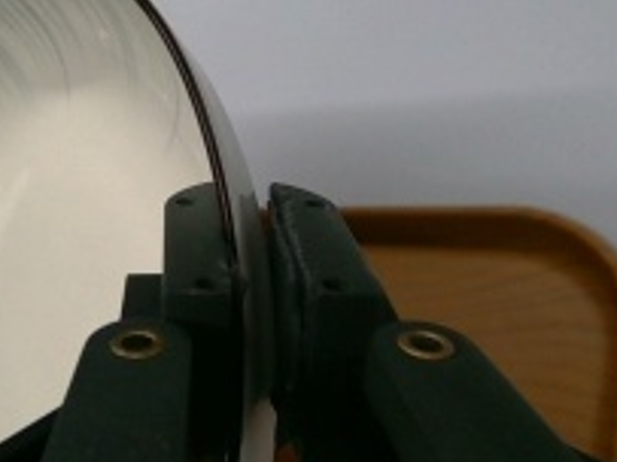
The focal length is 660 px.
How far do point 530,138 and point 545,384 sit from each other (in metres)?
0.08

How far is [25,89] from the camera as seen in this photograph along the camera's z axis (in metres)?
0.16

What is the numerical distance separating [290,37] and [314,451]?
247mm

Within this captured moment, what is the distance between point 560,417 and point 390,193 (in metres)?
0.09

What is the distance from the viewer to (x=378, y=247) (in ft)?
0.71

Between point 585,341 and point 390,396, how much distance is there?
122mm

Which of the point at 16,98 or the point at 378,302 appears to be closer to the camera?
the point at 378,302

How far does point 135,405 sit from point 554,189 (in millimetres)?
166

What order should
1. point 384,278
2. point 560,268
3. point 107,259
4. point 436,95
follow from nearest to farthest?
1. point 107,259
2. point 560,268
3. point 384,278
4. point 436,95

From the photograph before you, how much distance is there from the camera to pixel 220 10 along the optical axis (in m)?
0.34

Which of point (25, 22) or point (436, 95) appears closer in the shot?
point (25, 22)

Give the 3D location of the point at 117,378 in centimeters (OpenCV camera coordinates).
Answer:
(-1.8, 1.4, 6.1)

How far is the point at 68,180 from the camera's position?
159 mm

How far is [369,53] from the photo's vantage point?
0.876ft

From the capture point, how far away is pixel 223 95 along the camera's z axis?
306 millimetres

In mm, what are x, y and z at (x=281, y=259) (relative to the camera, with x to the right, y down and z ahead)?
(-4, 4, 90)

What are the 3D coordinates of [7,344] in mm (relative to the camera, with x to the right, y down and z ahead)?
(-80, 31, 166)

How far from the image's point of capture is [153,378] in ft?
0.20

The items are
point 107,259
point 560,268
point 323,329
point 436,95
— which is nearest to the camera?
point 323,329

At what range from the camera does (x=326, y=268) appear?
82 mm

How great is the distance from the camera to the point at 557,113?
211mm

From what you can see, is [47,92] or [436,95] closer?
[47,92]
